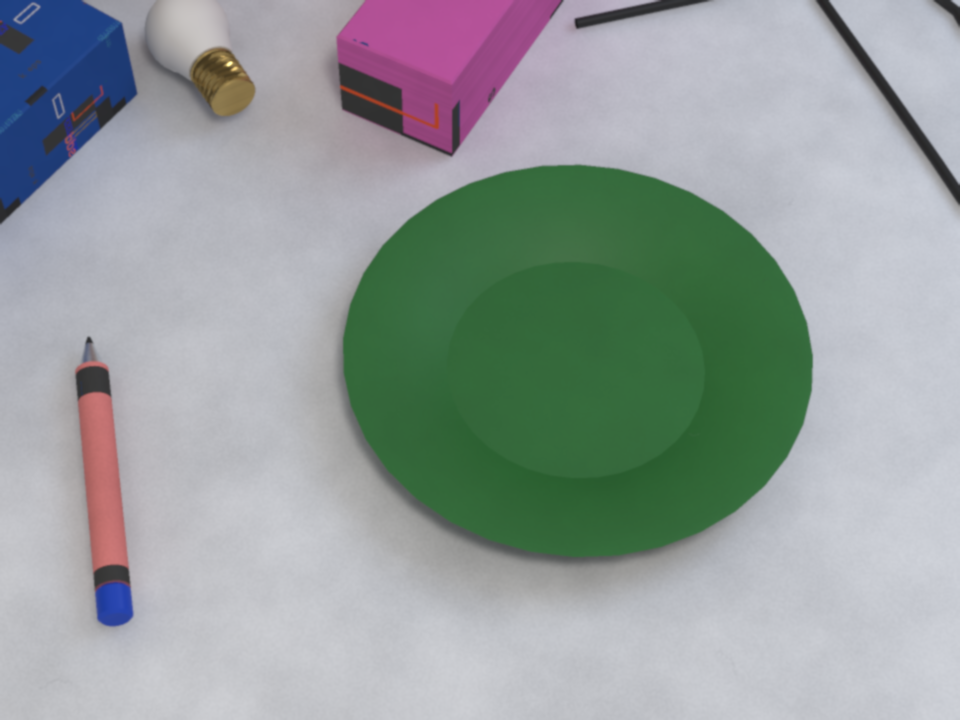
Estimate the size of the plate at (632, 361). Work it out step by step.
Actual size ≈ 14.3 cm
Edges: (343, 361), (812, 361)
Size in pixels = 812 - 343 = 469 px
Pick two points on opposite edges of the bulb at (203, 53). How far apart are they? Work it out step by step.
Actual size ≈ 2.4 cm
Edges: (167, 68), (230, 43)
Size in pixels = sqrt((230 - 167)^2 + (68 - 43)^2) = 68 px
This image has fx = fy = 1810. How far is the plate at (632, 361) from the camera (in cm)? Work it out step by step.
Depth = focal length * actual size / size in pixels = 1810 * 14.3 / 469 = 55.2 cm
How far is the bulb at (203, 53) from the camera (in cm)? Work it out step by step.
Depth = focal length * actual size / size in pixels = 1810 * 2.4 / 68 = 63.9 cm
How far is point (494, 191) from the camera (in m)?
0.586
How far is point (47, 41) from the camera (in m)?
0.589
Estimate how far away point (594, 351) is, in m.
0.564
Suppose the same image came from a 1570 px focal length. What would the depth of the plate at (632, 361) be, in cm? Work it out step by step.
Depth = focal length * actual size / size in pixels = 1570 * 14.3 / 469 = 47.9 cm
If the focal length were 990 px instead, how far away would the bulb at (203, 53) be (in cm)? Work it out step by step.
Depth = focal length * actual size / size in pixels = 990 * 2.4 / 68 = 34.9 cm
